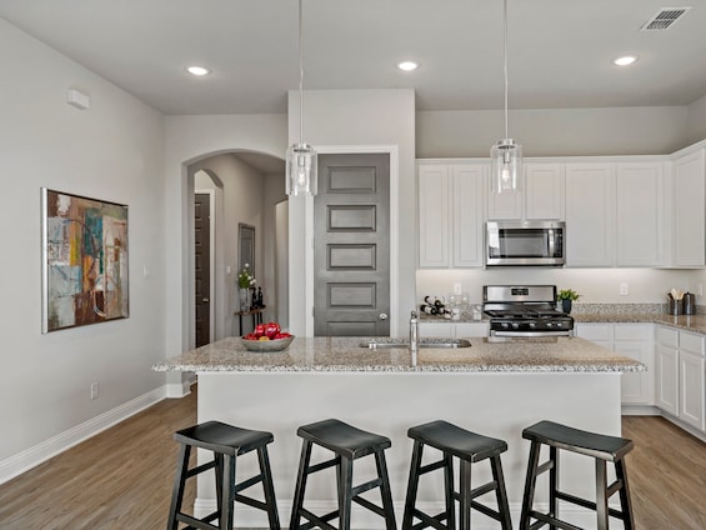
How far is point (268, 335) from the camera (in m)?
2.662
